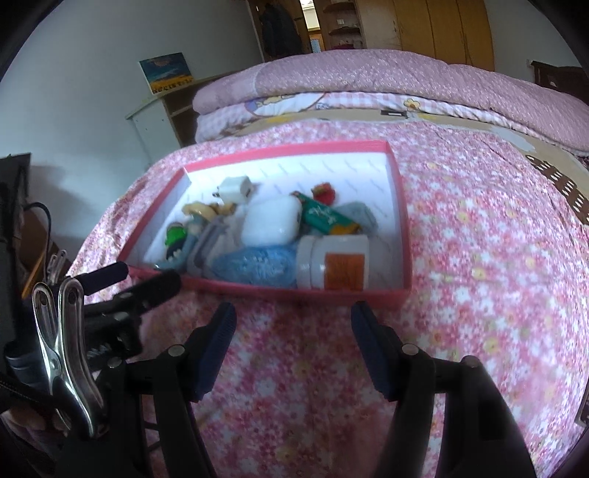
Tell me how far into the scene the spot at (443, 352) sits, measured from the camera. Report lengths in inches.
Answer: About 4.5in.
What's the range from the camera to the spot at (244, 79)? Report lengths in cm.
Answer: 59.3cm.
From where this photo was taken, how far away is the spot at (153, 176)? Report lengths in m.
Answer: Depth: 0.419m.
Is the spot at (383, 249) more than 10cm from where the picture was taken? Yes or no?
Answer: yes
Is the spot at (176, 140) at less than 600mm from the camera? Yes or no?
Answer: no
